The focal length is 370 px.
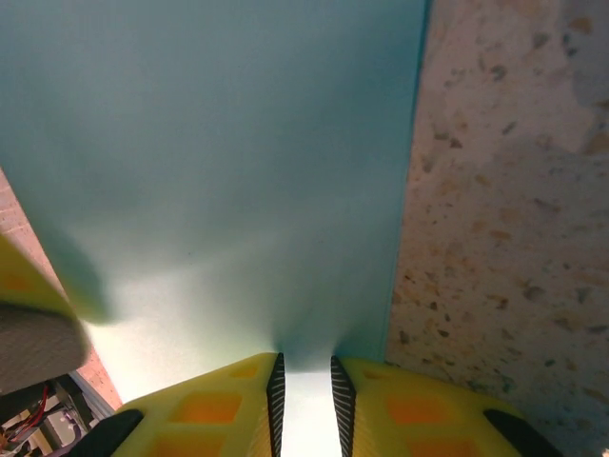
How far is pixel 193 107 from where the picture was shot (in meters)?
0.077

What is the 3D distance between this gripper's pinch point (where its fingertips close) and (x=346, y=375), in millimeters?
18

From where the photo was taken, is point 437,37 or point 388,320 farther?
point 388,320

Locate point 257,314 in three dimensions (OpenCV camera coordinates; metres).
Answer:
(-0.013, 0.022, 0.099)

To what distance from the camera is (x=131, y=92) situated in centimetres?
8.0

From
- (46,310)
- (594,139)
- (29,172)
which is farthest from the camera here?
(29,172)

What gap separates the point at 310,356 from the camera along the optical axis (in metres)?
0.095

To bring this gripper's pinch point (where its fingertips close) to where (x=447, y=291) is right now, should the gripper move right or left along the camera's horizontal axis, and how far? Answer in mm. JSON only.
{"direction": "right", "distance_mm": 23}

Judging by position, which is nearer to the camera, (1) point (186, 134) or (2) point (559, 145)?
(2) point (559, 145)

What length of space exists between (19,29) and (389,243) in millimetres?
89

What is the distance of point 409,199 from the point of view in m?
0.062

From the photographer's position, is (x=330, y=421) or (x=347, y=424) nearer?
(x=347, y=424)

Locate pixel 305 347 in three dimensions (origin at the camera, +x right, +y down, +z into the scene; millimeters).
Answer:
(0, 29, 94)

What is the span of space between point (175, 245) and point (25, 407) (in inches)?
17.21

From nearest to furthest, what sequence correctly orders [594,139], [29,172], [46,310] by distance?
[594,139] → [46,310] → [29,172]

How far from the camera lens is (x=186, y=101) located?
7.7cm

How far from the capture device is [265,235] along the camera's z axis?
8.4 centimetres

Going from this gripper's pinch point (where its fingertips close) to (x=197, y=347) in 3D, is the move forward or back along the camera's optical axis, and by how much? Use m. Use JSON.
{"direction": "forward", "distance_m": 0.028}

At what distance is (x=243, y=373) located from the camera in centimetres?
7.8

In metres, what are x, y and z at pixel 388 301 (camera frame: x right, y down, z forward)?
(0.016, 0.014, 0.073)

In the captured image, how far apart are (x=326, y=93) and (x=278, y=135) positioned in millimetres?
13

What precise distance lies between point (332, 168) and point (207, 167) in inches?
1.25

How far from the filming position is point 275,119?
0.069m

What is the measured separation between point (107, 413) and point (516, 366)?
373 mm

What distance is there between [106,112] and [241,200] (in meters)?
0.037

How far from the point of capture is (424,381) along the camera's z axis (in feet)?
0.239

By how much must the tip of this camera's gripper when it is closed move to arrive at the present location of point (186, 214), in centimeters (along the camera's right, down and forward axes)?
(-3.2, -3.9, 0.1)
